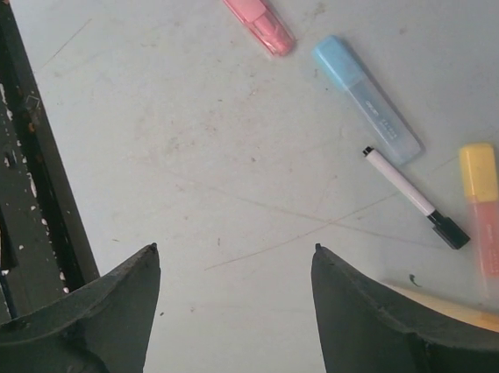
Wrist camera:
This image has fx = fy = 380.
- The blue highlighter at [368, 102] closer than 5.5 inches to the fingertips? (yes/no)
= No.
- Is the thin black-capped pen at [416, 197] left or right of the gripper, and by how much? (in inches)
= right 6
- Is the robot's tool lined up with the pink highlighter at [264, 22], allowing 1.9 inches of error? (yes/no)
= Yes.
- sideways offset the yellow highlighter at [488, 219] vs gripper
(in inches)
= right 7
